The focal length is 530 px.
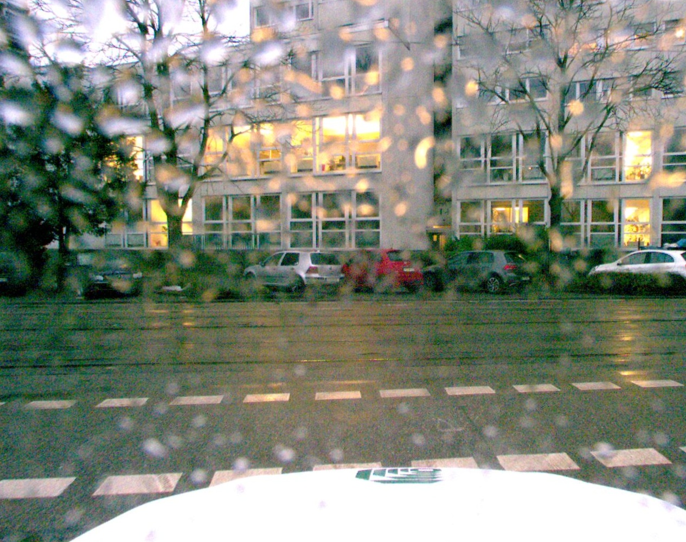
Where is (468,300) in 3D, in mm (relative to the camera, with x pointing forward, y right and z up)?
(14791, 3626, -841)

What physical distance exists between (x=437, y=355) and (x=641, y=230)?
1023 inches

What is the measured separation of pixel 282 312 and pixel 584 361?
7.22 metres

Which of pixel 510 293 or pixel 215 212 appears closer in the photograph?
pixel 510 293

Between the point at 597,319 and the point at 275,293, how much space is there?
9.79 m

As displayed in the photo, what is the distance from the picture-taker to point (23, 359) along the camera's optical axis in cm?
757

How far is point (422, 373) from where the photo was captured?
6171 millimetres

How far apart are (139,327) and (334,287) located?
7803 mm

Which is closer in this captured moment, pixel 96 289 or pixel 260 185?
pixel 96 289

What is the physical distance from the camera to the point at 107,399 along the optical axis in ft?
18.9

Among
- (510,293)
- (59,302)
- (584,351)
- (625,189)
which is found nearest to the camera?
(584,351)

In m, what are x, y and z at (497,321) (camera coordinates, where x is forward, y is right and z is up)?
(10.20, 3.09, -0.99)

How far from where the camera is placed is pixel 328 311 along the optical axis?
12.2m

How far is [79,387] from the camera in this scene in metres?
6.21

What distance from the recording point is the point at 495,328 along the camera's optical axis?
30.2ft

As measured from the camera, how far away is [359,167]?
26.7 m

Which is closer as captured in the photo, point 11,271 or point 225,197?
point 11,271

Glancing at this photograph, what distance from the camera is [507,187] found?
29164mm

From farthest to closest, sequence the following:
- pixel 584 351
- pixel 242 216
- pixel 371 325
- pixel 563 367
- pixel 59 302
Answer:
1. pixel 242 216
2. pixel 59 302
3. pixel 371 325
4. pixel 584 351
5. pixel 563 367

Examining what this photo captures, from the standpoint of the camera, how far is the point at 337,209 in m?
32.2

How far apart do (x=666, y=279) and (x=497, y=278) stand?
5.41m

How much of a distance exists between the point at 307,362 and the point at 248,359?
80 centimetres

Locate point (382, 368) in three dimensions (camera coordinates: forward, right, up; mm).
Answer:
(6520, 518, -1193)
